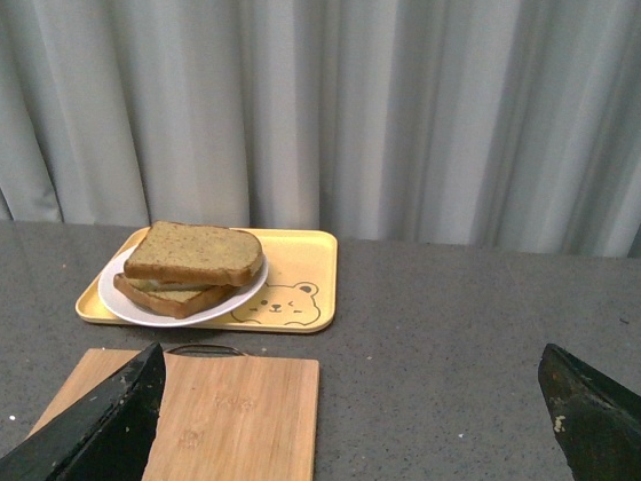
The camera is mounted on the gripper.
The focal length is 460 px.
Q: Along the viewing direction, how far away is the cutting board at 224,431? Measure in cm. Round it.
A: 37 cm.
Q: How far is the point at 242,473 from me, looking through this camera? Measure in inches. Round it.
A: 13 in.
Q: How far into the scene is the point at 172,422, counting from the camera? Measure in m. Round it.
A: 0.39 m.
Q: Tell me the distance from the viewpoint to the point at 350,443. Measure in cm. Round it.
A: 39 cm.
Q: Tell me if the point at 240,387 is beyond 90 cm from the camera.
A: No.
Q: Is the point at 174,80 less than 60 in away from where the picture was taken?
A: Yes.
